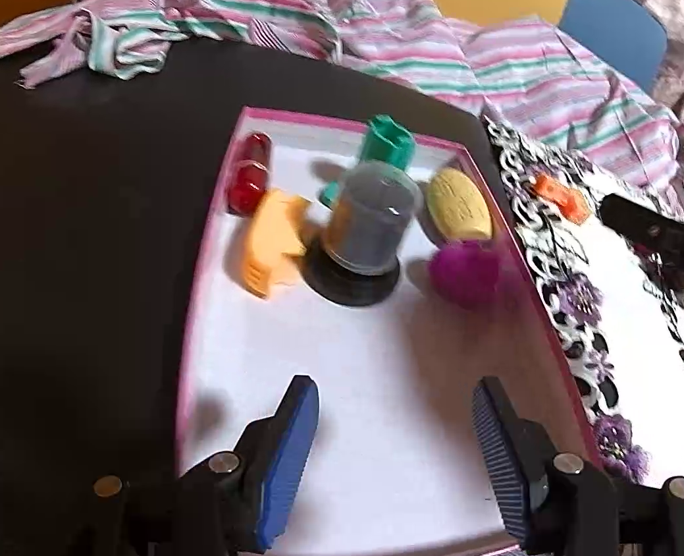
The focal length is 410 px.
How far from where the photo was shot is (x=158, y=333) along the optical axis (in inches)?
7.46

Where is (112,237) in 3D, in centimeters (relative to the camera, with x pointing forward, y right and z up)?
(21.9, -14.1, 2.4)

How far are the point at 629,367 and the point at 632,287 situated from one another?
121 mm

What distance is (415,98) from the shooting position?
457 millimetres

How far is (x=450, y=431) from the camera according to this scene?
0.187 meters

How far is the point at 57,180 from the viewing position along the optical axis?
0.235 metres

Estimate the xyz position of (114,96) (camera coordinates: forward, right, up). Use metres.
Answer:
(0.314, -0.223, 0.169)

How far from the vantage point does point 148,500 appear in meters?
0.070

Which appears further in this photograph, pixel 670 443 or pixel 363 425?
pixel 670 443

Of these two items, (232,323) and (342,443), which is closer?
(342,443)

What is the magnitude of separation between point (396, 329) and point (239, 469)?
6.01 inches

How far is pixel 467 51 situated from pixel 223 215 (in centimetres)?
66.5

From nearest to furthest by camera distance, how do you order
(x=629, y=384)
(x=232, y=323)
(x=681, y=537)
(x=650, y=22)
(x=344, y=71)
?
1. (x=681, y=537)
2. (x=232, y=323)
3. (x=629, y=384)
4. (x=344, y=71)
5. (x=650, y=22)

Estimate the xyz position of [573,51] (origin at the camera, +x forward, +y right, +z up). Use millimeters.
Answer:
(676, 491, 506)

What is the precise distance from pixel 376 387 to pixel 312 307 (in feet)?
0.181

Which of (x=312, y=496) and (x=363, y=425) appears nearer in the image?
(x=312, y=496)

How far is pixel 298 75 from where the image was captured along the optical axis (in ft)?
1.373

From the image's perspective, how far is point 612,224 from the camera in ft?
0.515

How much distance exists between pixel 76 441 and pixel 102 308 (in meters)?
0.072

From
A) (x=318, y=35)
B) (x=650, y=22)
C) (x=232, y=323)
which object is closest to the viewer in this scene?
(x=232, y=323)

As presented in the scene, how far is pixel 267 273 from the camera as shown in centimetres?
20.1

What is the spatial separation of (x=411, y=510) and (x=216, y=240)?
17.2cm

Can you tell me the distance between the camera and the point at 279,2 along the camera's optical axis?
0.498 metres
